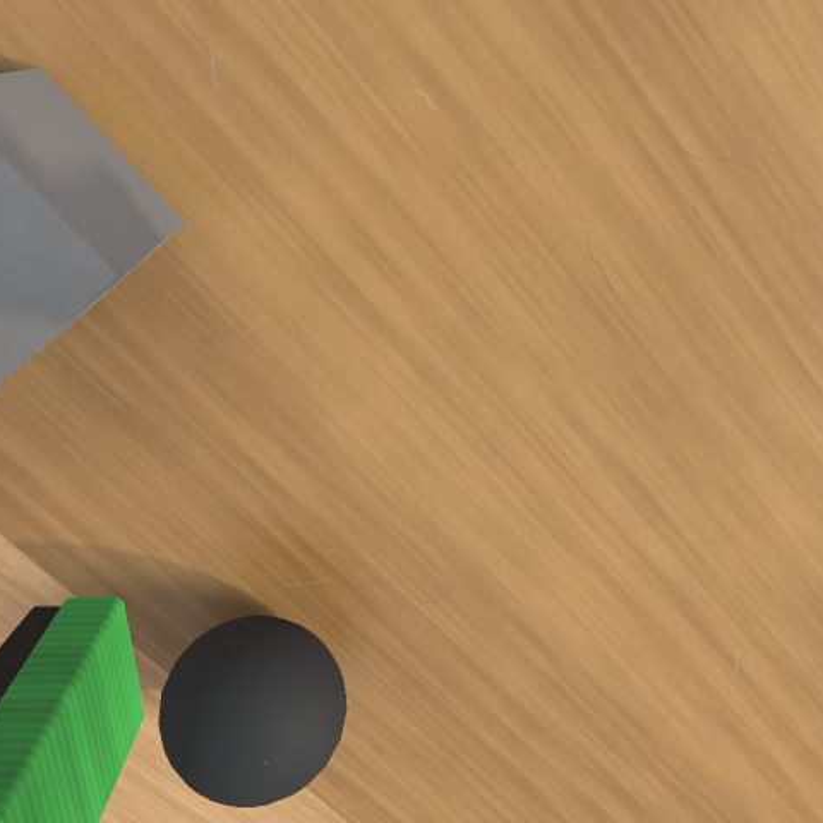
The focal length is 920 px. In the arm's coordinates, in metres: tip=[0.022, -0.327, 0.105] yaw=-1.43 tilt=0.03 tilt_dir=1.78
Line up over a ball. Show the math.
Ball: pixel (252, 710)
Where the gripper would land: (520, 385)
Error right in the picture ≈ -0.053 m
Error up in the picture ≈ -0.055 m
Picture right, in the arm's axes = (cos(yaw), sin(yaw)) = (cos(-1.43), sin(-1.43)) = (0.140, -0.990)
Picture up, in the arm's axes = (-sin(yaw), cos(yaw)) = (0.990, 0.140)
Move = error right × picture right + error up × picture up = -0.053 × (0.140, -0.990) + (-0.055) × (0.990, 0.140) = (-0.062, 0.045) m
Target = tip + move = (0.022, -0.327) + (-0.062, 0.045) = (-0.040, -0.282) m
Length of the move = √((-0.062)² + 0.045²) = 0.077 m
Already lined up (within 0.02 m)? 0.077 ≥ 0.02, so no
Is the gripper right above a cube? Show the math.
Cube: pixel (26, 223)
Where the gripper would land: (520, 385)
Error right in the picture ≈ -0.078 m
Error up in the picture ≈ 0.042 m
Picture right, in the arm's axes = (cos(yaw), sin(yaw)) = (cos(-1.43), sin(-1.43)) = (0.140, -0.990)
Picture up, in the arm's axes = (-sin(yaw), cos(yaw)) = (0.990, 0.140)
Move = error right × picture right + error up × picture up = -0.078 × (0.140, -0.990) + 0.042 × (0.990, 0.140) = (0.031, 0.083) m
Target = tip + move = (0.022, -0.327) + (0.031, 0.083) = (0.053, -0.244) m
Length of the move = √(0.031² + 0.083²) = 0.089 m
Lined up (within 0.02 m)? 0.089 ≥ 0.02, so no
